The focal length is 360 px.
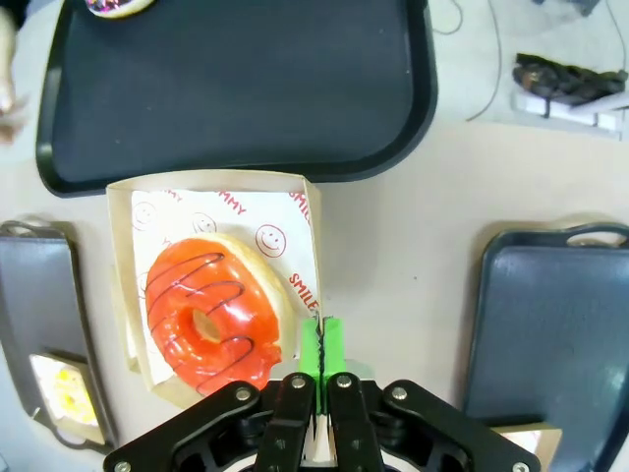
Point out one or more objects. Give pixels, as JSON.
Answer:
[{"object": "cardboard box", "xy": [306, 211]}, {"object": "red donut", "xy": [209, 315]}]

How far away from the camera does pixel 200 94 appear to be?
13.82 inches

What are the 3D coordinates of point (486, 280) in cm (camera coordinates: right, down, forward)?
(17.1, 3.6, 32.6)

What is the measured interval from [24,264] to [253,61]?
475 millimetres

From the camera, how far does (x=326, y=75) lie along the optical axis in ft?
1.07

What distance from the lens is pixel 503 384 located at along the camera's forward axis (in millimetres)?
342

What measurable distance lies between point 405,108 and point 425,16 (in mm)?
102

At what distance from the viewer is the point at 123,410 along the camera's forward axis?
450 mm

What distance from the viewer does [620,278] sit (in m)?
0.30

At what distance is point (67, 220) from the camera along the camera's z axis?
410 millimetres

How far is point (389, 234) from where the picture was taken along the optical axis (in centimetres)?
34.2

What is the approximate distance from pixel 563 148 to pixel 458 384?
0.915 ft

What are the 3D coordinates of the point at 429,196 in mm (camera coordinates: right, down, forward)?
(110, -46, 329)

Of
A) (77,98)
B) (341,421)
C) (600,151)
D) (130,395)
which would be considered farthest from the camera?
(130,395)

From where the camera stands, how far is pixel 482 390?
0.35 meters

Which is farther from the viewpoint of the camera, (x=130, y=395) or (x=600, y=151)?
(x=130, y=395)

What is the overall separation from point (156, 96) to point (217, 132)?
96mm
